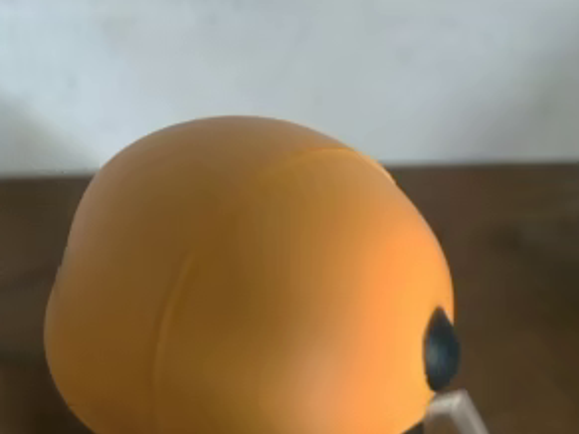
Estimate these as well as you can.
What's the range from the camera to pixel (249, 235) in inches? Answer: 3.1
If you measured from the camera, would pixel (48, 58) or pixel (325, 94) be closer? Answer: pixel (48, 58)
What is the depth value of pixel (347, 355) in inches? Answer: 2.9
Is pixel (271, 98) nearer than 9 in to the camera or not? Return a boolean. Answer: False
